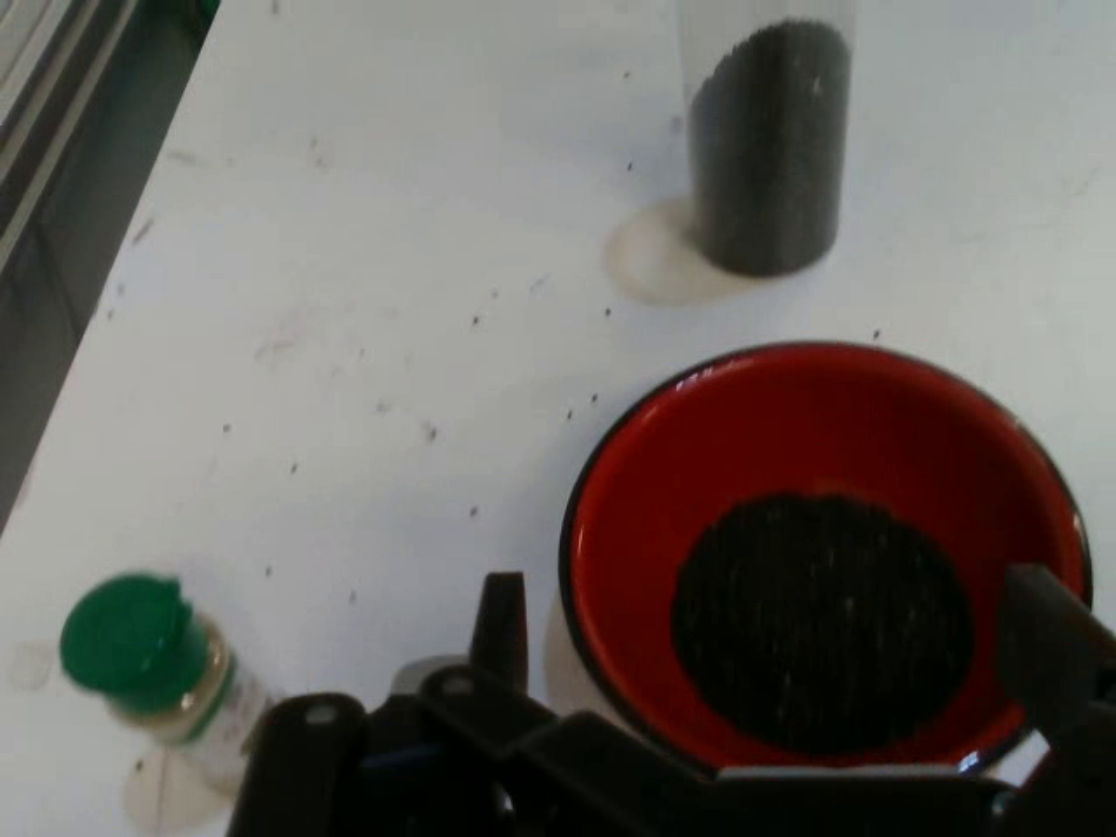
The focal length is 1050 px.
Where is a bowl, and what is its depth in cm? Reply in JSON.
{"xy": [822, 550], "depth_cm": 37.2}
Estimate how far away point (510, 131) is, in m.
0.553
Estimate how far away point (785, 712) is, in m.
0.344
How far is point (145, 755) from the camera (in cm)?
39.3
